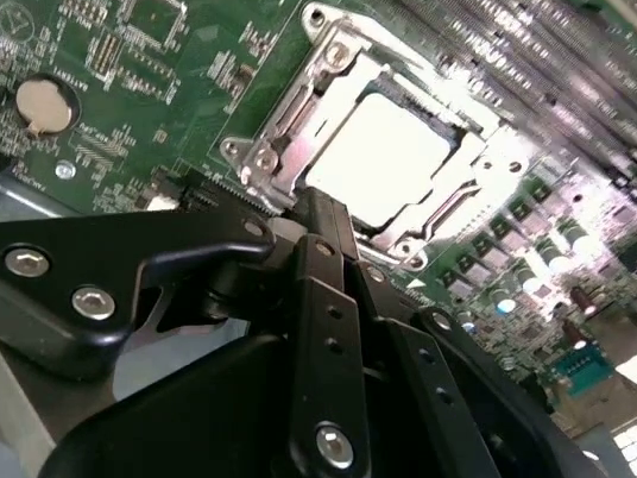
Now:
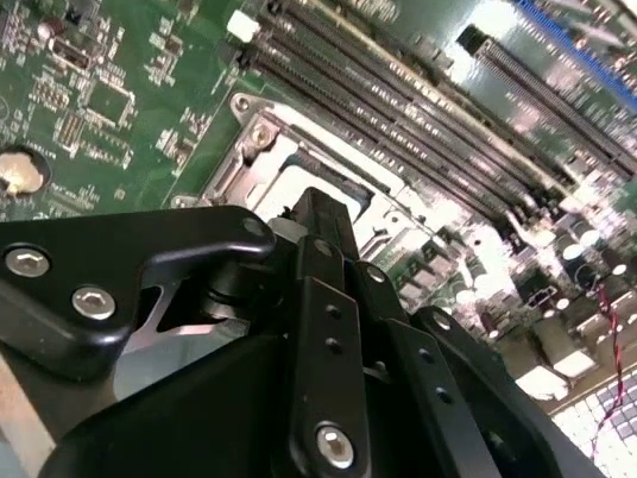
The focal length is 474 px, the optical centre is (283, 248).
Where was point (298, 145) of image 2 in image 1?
[382, 69]
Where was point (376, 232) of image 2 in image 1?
[462, 183]
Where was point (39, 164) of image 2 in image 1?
[67, 96]
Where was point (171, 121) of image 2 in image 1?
[228, 41]
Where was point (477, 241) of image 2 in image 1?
[577, 197]
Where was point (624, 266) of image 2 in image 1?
out of view
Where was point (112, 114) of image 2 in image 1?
[157, 32]
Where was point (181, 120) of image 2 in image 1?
[240, 40]
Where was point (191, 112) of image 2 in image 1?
[254, 29]
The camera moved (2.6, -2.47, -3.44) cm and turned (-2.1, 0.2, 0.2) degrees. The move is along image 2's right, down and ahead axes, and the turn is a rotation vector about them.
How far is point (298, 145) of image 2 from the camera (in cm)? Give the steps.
In image 1: (382, 69)
Lens distortion: small
Without the rotation = (382, 69) rotated by (2.1, -0.2, -0.2) degrees = (381, 49)
Parallax in y = 49 - 145 = -96 px
Pixels from centre = 49 - 248 = -199 px
Depth = (focal length * move down - pixels from centre * move ahead) / parallax = (474 * (-2.47) - (-199) * (-3.44)) / (-96) = (-1170.78 - 684.56) / (-96) = -1855.34 / (-96) = 19.3 cm
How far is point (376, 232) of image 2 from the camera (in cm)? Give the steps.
In image 1: (462, 183)
Lens distortion: small
Without the rotation = (462, 183) rotated by (2.1, -0.2, -0.2) degrees = (461, 165)
Parallax in x = 461 - 376 = 85 px
Pixels from centre = 461 - 283 = 178 px
Depth = (focal length * move right - pixels from centre * move ahead) / parallax = (474 * 2.6 - 178 * (-3.44)) / 85 = (1232.4 - (-612.32)) / 85 = 1844.72 / 85 = 21.7 cm
